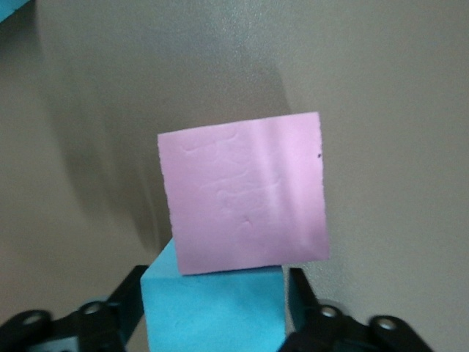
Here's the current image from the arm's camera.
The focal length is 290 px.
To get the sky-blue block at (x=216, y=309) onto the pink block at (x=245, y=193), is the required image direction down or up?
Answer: up
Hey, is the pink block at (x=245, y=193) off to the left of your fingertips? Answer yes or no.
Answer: no
